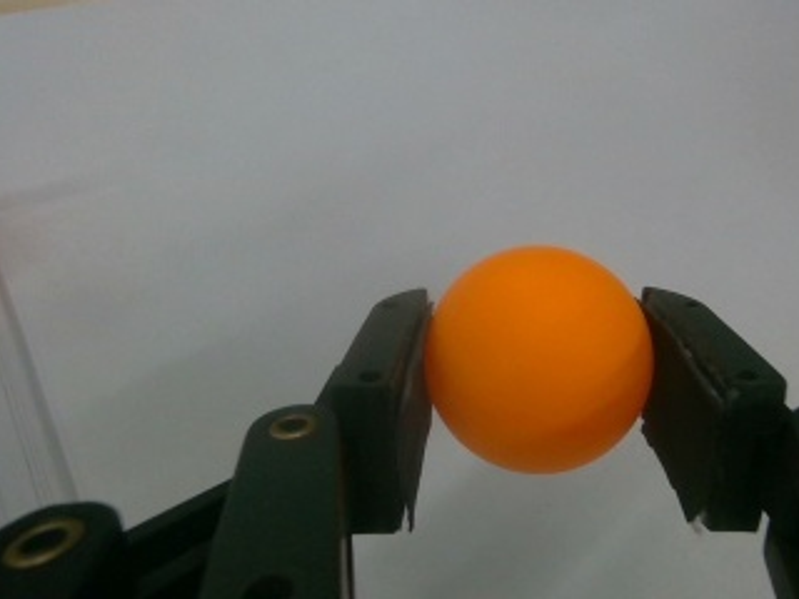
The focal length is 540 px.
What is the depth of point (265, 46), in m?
0.261
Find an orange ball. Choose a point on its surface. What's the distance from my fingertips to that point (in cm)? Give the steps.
Where the fingertips would meet: at (528, 335), depth ~ 11.4 cm
Orange ball: at (538, 358), depth ~ 7.1 cm
Ahead = object depth - fingertip depth = 7.1 - 11.4 = -4.3 cm
Right of the fingertips ~ -0.2 cm
Down from the fingertips ~ 0.0 cm
Distance = sqrt(ahead**2 + right**2 + down**2) = sqrt((-4.3)**2 + (-0.2)**2 + 0.0**2) = 4.3 cm
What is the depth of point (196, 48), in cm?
25.1
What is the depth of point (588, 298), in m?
0.074
